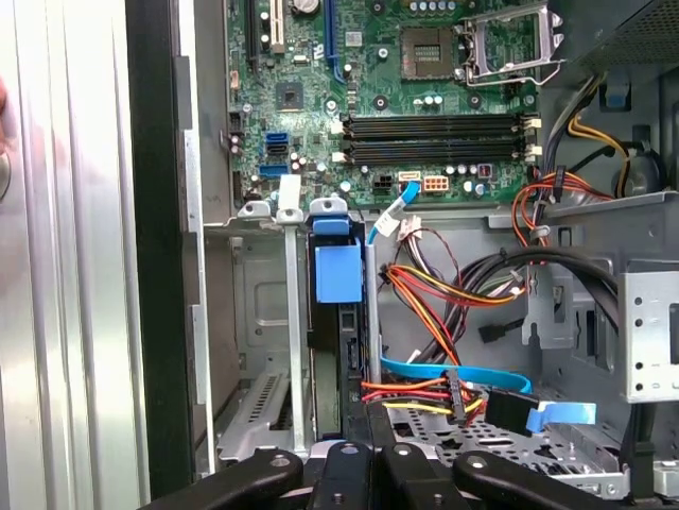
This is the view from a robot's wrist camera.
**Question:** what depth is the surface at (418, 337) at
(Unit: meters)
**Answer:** About 0.353 meters.

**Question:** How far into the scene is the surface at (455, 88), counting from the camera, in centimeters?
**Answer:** About 33.4 centimeters.

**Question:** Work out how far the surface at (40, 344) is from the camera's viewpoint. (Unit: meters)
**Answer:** About 0.354 meters.

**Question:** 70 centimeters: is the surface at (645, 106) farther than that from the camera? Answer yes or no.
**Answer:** No.

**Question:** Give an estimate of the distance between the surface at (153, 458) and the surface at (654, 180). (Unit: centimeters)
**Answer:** About 40.7 centimeters.

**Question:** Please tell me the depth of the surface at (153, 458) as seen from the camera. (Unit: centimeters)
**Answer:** About 18.0 centimeters.

